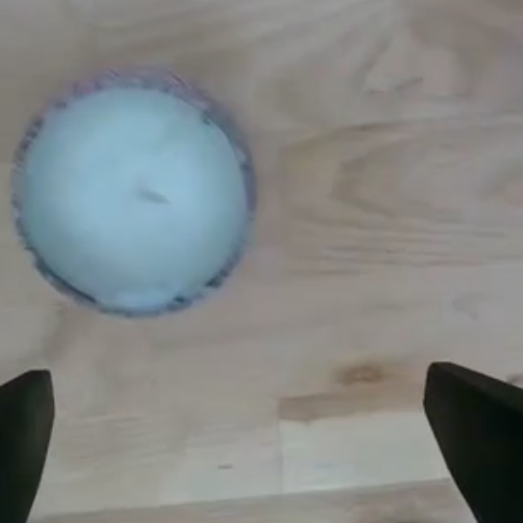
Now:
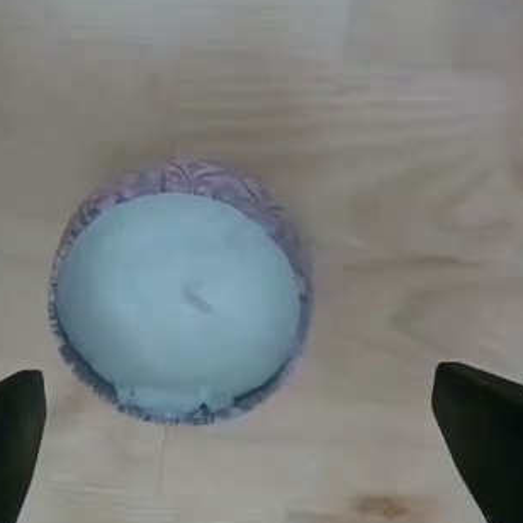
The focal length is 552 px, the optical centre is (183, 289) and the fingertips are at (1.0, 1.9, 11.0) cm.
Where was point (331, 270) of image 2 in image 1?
[270, 152]
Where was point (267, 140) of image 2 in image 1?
[187, 41]
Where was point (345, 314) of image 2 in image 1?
[291, 195]
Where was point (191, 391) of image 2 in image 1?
[164, 285]
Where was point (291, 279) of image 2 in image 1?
[230, 151]
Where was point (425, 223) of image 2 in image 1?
[345, 94]
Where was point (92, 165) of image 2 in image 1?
[27, 94]
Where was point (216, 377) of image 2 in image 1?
[185, 267]
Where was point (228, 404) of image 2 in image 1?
[201, 289]
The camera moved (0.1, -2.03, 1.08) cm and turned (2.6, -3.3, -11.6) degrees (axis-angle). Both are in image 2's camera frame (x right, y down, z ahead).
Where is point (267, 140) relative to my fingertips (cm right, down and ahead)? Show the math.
In image 1: (187, 41)
Lens distortion: small
With the camera's turn undone = (187, 41) rotated by (-2.6, 3.3, 11.6) degrees = (265, 78)
Disparity in y = 78 - 140 = -62 px
Pixels from centre = 78 - 289 = -211 px
Depth = (focal length * move down - pixels from centre * move ahead) / disparity = (552 * (-2.03) - (-211) * 1.08) / (-62) = (-1120.56 - (-227.88)) / (-62) = -892.68 / (-62) = 14.4 cm
Right of the camera = (x - centre x) * depth / focal length = (267 - 183) * 14.4 / 552 = 2.2 cm
Down from the camera = (y - centre y) * depth / focal length = (140 - 289) * 14.4 / 552 = -3.9 cm
Offset = (right, down, depth) - fingertips = (2.2, -3.9, 14.4) - (1.0, 1.9, 11.0) = (1.2, -5.8, 3.4) cm
Between the fingers? no
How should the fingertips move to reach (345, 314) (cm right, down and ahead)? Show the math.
In image 1: (291, 195)
Lens distortion: small
With the camera's turn undone = (291, 195) rotated by (-2.6, 3.3, 11.6) degrees = (338, 246)
Disparity in y = 246 - 314 = -68 px
Pixels from centre = 246 - 289 = -43 px
Depth = (focal length * move down - pixels from centre * move ahead) / disparity = (552 * (-2.03) - (-43) * 1.08) / (-68) = (-1120.56 - (-46.44)) / (-68) = -1074.12 / (-68) = 15.8 cm
Right of the camera = (x - centre x) * depth / focal length = (345 - 183) * 15.8 / 552 = 4.6 cm
Down from the camera = (y - centre y) * depth / focal length = (314 - 289) * 15.8 / 552 = 0.7 cm
Offset = (right, down, depth) - fingertips = (4.6, 0.7, 15.8) - (1.0, 1.9, 11.0) = (3.6, -1.2, 4.8) cm
Between the fingers? no
